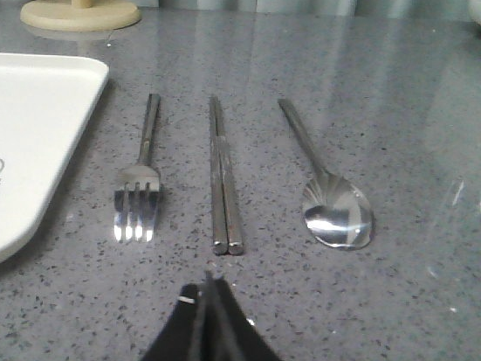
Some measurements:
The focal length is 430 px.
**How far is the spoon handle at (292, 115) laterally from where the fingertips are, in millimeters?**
66 millimeters to the right

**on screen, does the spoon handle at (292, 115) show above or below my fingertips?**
above

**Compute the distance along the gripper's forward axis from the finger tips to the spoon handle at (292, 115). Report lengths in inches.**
9.1 inches

